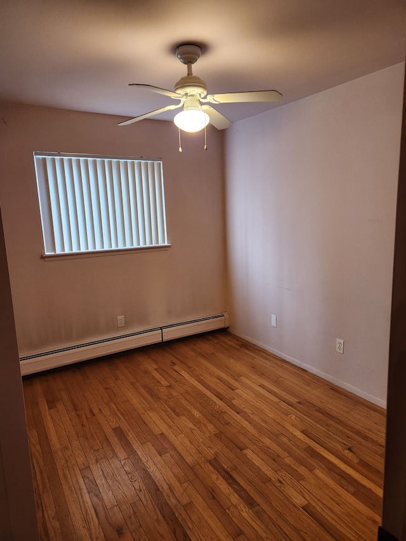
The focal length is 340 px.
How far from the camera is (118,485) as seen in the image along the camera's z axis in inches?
77.4

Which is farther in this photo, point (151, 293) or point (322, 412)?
point (151, 293)

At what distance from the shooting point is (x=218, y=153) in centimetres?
407

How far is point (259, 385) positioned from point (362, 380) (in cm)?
84

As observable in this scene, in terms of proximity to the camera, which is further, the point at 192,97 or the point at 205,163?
the point at 205,163

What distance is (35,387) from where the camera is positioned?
3.13 meters

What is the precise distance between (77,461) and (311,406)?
67.8 inches

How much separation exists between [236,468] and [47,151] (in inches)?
119

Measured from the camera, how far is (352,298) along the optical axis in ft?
9.21

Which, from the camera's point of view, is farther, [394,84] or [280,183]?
[280,183]

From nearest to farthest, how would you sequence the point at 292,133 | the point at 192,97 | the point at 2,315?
the point at 2,315 → the point at 192,97 → the point at 292,133

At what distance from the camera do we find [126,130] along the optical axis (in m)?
3.54

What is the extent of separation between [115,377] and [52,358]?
67cm

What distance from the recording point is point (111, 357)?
3721 millimetres

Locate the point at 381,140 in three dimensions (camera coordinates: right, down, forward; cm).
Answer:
(127, -92, 245)

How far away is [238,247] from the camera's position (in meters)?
4.05

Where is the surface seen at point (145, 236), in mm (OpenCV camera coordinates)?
(-636, -373, 3822)

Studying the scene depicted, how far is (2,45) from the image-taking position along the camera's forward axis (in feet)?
6.15

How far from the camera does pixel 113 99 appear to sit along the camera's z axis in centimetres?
290

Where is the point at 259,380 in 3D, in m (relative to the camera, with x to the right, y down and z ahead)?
(0.51, 0.99, 3.12)

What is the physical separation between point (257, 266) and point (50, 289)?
84.2 inches

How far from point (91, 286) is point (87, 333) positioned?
0.50m

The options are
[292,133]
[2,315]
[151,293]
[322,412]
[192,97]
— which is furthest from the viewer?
[151,293]
